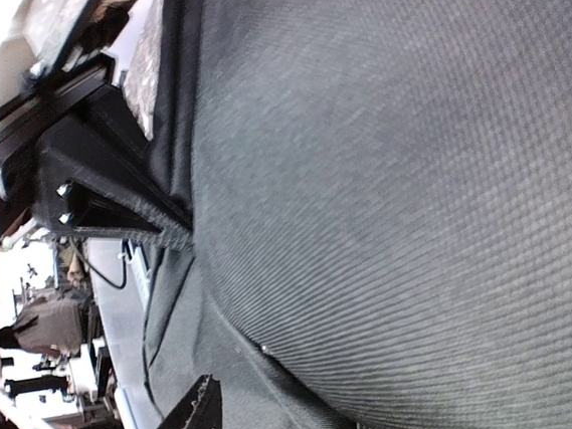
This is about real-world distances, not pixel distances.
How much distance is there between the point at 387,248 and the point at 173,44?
0.342 feet

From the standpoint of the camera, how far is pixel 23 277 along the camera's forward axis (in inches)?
104.30

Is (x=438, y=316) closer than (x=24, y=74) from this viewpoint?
Yes

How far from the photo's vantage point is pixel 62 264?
9.365ft

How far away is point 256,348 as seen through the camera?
0.102 metres

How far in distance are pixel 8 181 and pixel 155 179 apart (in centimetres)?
6.1

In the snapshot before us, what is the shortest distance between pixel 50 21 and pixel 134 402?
26.58 inches

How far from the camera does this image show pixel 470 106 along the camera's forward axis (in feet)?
0.223

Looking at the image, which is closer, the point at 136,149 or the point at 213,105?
the point at 213,105

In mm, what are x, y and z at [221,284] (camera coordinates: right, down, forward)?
(-21, 23, 112)

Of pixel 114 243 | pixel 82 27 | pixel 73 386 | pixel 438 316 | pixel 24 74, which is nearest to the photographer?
pixel 438 316

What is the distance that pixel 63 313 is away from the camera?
2271 millimetres

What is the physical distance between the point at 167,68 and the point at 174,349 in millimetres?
140

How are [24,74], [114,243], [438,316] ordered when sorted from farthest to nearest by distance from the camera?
1. [114,243]
2. [24,74]
3. [438,316]

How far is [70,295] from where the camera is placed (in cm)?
266.9

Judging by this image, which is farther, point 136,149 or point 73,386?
point 73,386

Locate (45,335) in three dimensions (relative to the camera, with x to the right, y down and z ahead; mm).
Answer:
(-1799, 897, 2036)

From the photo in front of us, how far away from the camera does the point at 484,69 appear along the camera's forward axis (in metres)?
0.066

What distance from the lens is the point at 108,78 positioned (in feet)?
0.504

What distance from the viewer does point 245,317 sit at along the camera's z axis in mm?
102

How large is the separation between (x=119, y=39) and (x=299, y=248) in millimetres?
625

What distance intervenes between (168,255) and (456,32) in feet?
0.494

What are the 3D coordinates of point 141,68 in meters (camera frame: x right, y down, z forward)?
(-0.222, -0.223, 0.465)
